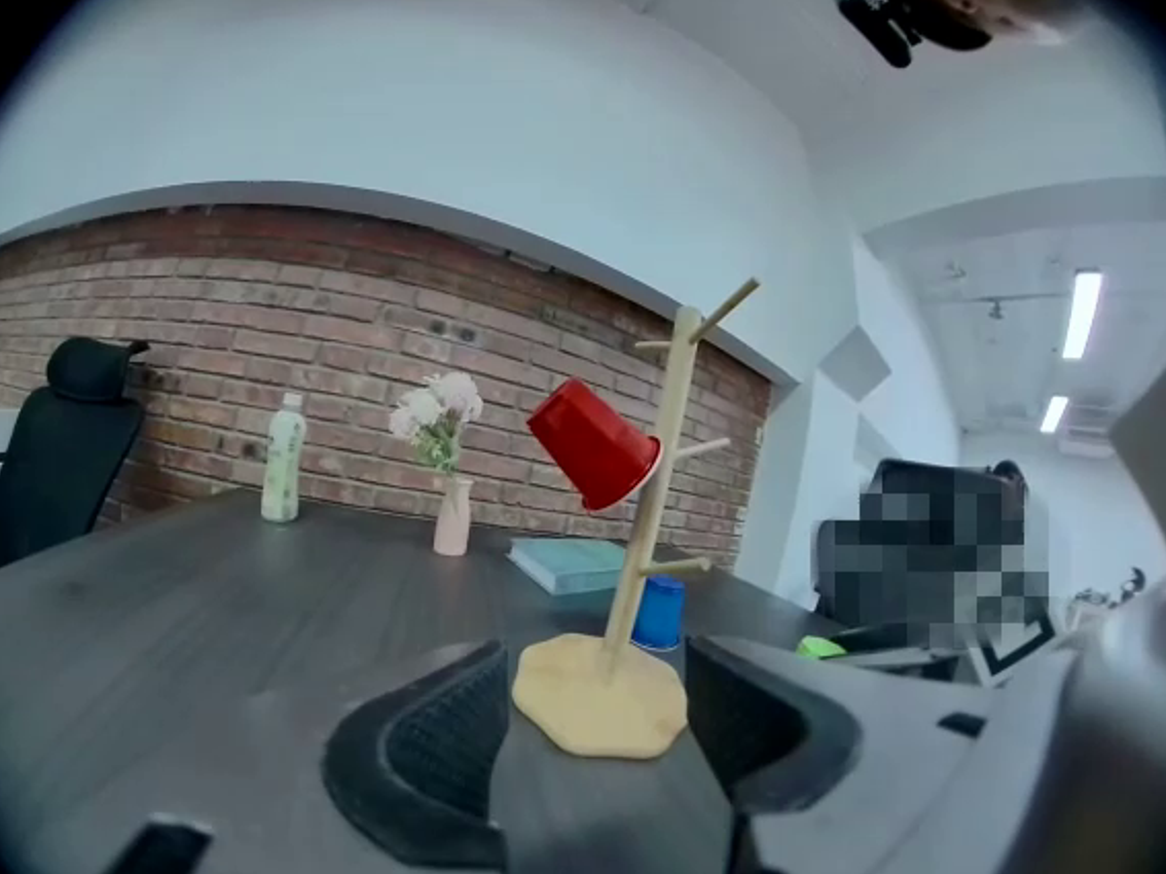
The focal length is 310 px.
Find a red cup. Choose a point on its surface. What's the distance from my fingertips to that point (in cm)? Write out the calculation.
Where the fingertips would meet: pixel (614, 625), depth ≈ 11.0 cm
Red cup: pixel (601, 451), depth ≈ 19.3 cm
Ahead = object depth − fingertip depth = 19.3 − 11.0 = 8.3 cm
Right of the fingertips ≈ -0.3 cm
Down from the fingertips ≈ -7.3 cm
Total distance = √(ahead² + right² + down²) = √(8.3² + (-0.3)² + (-7.3)²) = 11.1 cm
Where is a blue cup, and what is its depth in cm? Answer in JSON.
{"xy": [657, 632], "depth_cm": 34.2}
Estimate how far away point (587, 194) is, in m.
0.590
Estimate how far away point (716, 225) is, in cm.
75.0
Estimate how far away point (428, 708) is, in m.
0.060
